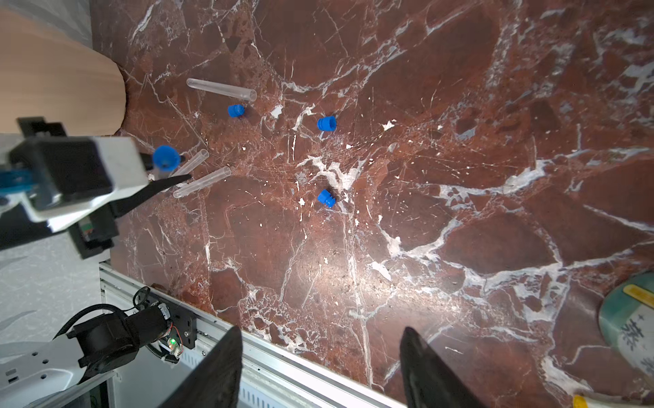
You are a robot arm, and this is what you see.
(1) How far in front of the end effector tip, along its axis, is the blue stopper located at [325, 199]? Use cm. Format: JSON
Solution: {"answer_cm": 19.8}
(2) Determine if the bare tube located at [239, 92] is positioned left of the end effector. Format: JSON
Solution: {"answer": true}
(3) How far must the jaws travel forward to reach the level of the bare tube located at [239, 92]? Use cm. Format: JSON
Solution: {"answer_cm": 30.8}
